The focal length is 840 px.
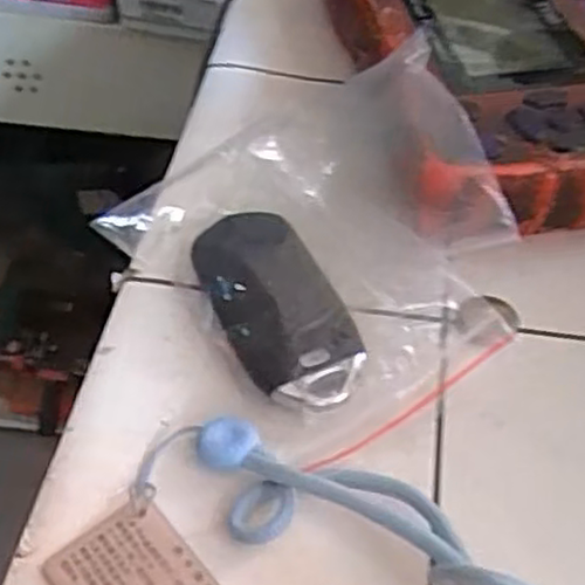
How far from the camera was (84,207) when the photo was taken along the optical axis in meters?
1.00

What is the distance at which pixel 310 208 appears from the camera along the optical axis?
265 mm

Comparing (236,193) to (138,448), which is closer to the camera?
(138,448)

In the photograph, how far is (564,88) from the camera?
28.6cm

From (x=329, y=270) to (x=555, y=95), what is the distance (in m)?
0.10

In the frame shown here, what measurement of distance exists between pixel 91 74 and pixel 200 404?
1.557 ft

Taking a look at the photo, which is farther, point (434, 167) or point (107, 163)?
point (107, 163)

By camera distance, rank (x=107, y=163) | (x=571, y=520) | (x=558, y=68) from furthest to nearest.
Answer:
(x=107, y=163)
(x=558, y=68)
(x=571, y=520)

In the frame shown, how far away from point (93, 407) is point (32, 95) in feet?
1.64

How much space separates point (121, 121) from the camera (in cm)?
68.1

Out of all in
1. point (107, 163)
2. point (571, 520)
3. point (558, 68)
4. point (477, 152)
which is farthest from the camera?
point (107, 163)

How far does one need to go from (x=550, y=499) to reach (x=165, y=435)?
0.11 metres

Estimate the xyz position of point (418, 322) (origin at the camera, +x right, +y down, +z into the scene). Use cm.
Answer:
(3.9, 0.9, 26.1)

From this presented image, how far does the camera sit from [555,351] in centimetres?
25.7

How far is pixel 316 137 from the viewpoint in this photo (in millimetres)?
277

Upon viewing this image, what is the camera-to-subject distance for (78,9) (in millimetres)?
626

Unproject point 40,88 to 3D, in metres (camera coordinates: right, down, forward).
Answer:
(-0.197, -0.160, 0.671)

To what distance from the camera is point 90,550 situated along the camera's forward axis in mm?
211

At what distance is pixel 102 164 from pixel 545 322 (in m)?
0.76

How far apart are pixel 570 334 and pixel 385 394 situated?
0.07 meters

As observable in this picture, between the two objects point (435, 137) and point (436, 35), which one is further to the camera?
point (436, 35)

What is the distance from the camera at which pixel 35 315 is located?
97.6 cm

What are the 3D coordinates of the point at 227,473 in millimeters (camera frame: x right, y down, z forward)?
(-17, 49, 227)
